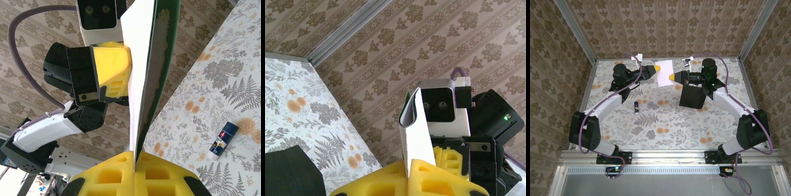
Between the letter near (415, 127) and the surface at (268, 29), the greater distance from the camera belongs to the surface at (268, 29).
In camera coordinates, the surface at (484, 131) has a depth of 25.8cm.
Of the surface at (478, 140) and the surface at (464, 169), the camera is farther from the surface at (478, 140).
